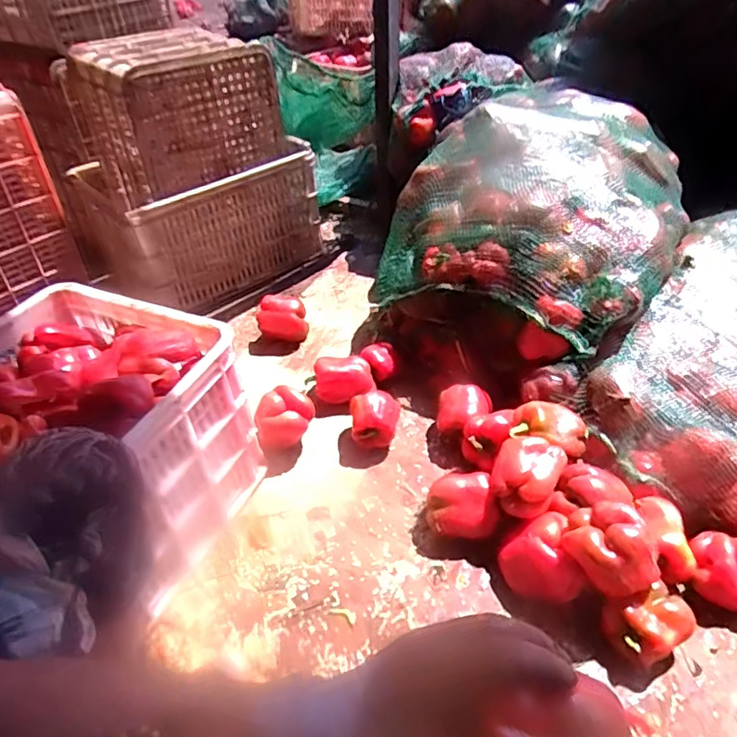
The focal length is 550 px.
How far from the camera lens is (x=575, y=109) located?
3.670 ft

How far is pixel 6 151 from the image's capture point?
3.782 feet

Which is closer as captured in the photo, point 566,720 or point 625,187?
point 566,720

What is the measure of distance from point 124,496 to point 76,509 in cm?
3.6

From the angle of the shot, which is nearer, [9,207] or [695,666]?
[695,666]

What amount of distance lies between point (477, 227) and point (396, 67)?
653 millimetres

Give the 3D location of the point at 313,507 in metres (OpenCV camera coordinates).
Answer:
(-0.090, 0.227, 0.900)

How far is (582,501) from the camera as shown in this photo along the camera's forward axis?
0.780 meters

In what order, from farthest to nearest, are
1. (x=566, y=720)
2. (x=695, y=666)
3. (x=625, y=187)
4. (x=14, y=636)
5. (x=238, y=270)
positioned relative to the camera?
1. (x=238, y=270)
2. (x=625, y=187)
3. (x=695, y=666)
4. (x=14, y=636)
5. (x=566, y=720)

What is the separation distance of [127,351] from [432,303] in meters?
0.565

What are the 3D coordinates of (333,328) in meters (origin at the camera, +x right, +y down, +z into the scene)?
(-0.082, -0.092, 1.283)

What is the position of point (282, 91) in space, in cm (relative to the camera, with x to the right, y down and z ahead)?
(-21.4, -69.3, 137.8)

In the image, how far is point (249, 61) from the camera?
46.68 inches

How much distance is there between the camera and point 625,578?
67.5cm

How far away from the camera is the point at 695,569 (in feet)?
2.414

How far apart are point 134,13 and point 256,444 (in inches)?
49.93

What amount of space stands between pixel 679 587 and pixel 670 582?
0.134 ft

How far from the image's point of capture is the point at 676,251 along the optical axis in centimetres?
104.2

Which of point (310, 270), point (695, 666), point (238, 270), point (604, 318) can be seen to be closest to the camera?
point (695, 666)

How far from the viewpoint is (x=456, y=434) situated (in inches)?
37.51

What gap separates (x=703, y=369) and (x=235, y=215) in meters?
1.065

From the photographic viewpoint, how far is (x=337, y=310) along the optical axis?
1332 mm

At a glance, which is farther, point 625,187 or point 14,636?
point 625,187
